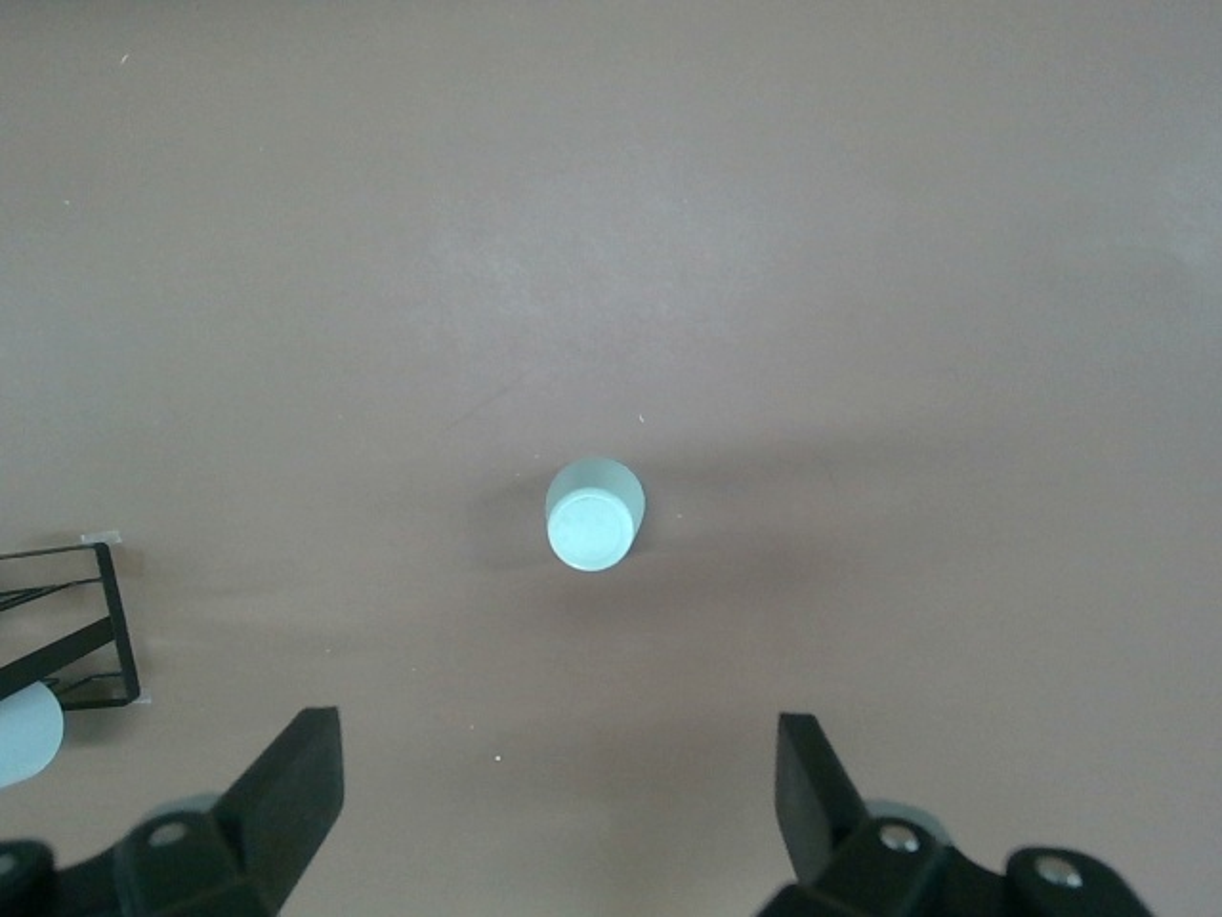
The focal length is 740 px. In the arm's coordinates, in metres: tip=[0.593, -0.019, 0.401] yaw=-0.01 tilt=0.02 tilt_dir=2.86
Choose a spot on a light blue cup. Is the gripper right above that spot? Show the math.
Light blue cup: pixel (596, 497)
Where the gripper would land: (603, 499)
Gap right in the picture ≈ -0.004 m
Gap up in the picture ≈ 0.001 m
Picture right, in the arm's axes = (cos(yaw), sin(yaw)) = (cos(-0.01), sin(-0.01)) = (1.000, -0.010)
Picture up, in the arm's axes = (-sin(yaw), cos(yaw)) = (0.010, 1.000)
Move = gap right × picture right + gap up × picture up = -0.004 × (1.000, -0.010) + 0.001 × (0.010, 1.000) = (-0.004, 0.001) m
New position = tip + move = (0.593, -0.019) + (-0.004, 0.001) = (0.589, -0.018) m
Length of the move = √((-0.004)² + 0.001²) = 0.004 m
Lined up (within 0.02 m)? 0.004 < 0.02, so yes
